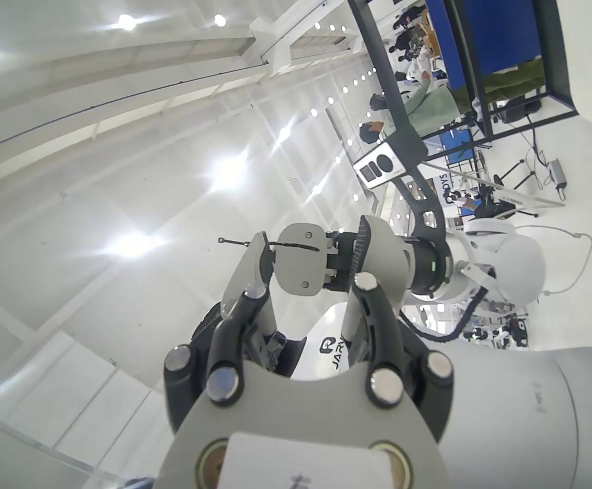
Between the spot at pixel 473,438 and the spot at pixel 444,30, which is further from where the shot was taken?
the spot at pixel 444,30
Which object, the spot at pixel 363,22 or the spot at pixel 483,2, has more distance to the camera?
the spot at pixel 483,2
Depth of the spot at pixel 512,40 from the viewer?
1.091 metres
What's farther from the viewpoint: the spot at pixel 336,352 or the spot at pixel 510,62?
the spot at pixel 510,62
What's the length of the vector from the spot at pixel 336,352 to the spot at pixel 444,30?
1.731 metres
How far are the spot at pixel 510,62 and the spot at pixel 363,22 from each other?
0.971 metres
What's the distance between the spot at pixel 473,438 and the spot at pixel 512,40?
1.811 metres
